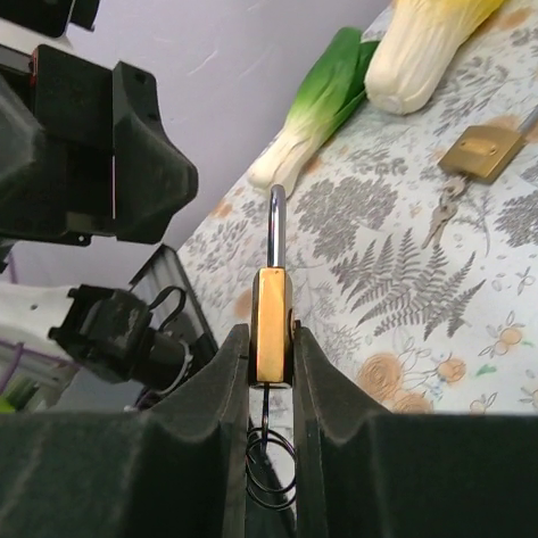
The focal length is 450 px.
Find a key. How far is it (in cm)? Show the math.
Position in the image: (444, 210)
Edges: (424, 249), (449, 203)
Size in the image = √((449 - 424)² + (249 - 203)²) = 52 px
Real size ≈ 4.4 cm
Distance = focal length · real size / size in the image = 450 · 4.4 / 52 = 38.1 cm
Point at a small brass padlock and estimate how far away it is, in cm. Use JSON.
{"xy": [485, 148], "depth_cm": 36.6}
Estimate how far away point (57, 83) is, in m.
0.224
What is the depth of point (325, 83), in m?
0.541
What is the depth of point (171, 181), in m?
0.187
